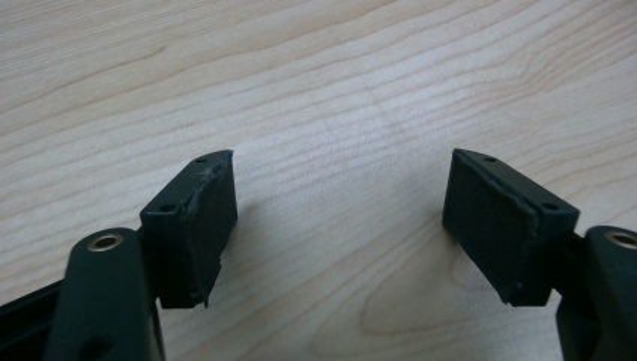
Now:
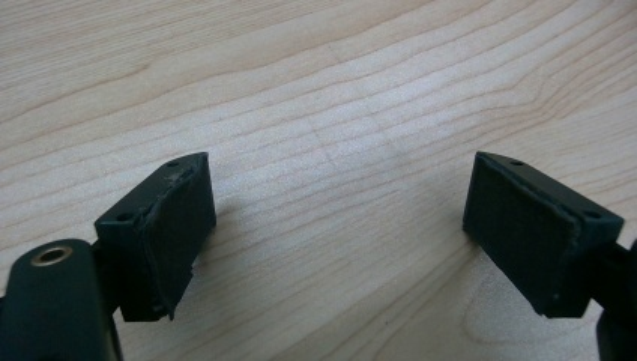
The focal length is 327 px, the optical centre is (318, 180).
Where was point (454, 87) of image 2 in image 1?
[446, 64]
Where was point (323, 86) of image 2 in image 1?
[324, 64]
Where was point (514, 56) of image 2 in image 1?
[504, 35]
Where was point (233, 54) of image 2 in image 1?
[241, 38]
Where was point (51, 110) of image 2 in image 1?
[78, 88]
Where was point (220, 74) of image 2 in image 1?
[228, 55]
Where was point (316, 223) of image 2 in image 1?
[316, 184]
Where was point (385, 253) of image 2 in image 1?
[379, 210]
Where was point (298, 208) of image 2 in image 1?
[299, 171]
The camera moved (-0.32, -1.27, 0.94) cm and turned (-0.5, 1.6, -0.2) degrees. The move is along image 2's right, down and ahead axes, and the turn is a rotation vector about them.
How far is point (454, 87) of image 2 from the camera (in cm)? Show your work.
Match in image 1: (446, 64)
Lens distortion: small
Corrected for the turn = (446, 64) rotated by (0.5, -1.6, 0.2) degrees = (436, 62)
Parallax in y = 62 − 87 = -25 px
Pixels from centre = 62 − 180 = -118 px
Depth = (focal length × move down − pixels from centre × move ahead) ÷ parallax = (327 × (-1.27) − (-118) × 0.94) ÷ (-25) = (-415.29 − (-110.92)) ÷ (-25) = -304.37 ÷ (-25) = 12.2 cm
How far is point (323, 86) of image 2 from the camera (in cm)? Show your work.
Match in image 1: (324, 64)
Lens distortion: small
Corrected for the turn = (324, 64) rotated by (0.5, -1.6, 0.2) degrees = (315, 61)
Parallax in y = 61 − 86 = -25 px
Pixels from centre = 61 − 180 = -119 px
Depth = (focal length × move down − pixels from centre × move ahead) ÷ parallax = (327 × (-1.27) − (-119) × 0.94) ÷ (-25) = (-415.29 − (-111.86)) ÷ (-25) = -303.43 ÷ (-25) = 12.1 cm
